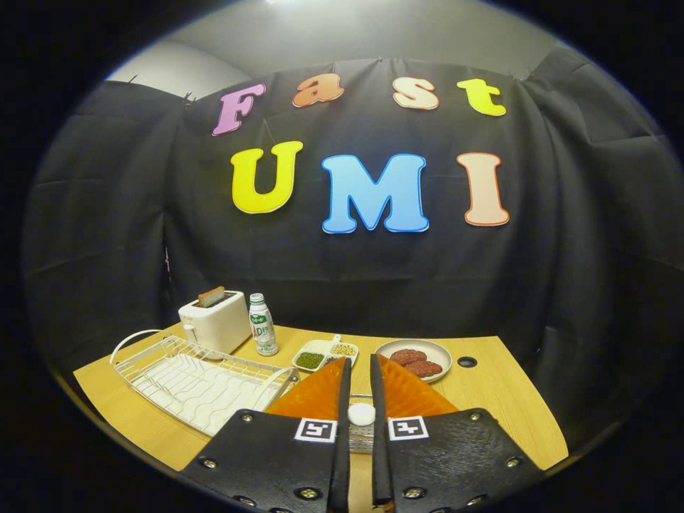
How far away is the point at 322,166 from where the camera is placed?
752 millimetres

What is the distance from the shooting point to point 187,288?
0.929m

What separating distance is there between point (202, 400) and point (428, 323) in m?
0.724

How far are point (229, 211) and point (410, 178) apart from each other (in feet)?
2.252

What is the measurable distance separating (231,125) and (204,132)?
0.184 meters

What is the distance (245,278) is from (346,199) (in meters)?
0.513

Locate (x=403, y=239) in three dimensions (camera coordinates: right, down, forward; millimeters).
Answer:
(195, -65, 725)

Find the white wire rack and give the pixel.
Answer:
(201, 381)

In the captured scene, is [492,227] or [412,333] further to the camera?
[412,333]

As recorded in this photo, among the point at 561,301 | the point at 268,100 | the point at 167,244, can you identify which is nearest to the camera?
the point at 561,301

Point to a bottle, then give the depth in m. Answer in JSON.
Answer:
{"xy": [263, 325], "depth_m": 0.551}

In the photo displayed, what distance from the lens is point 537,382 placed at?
497mm

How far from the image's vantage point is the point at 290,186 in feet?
2.570

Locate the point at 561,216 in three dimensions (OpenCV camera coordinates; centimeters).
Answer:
(73.3, -16.9, 51.4)

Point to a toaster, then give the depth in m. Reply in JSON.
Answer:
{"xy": [215, 324], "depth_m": 0.516}

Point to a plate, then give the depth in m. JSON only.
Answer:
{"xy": [442, 355], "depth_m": 0.502}

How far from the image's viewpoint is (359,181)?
0.732 meters

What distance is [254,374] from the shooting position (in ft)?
1.496

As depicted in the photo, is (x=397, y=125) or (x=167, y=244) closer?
(x=397, y=125)

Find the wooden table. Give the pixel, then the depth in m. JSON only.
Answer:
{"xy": [507, 406], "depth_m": 0.272}

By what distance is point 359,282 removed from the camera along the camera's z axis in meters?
0.770

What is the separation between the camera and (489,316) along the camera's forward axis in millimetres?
681
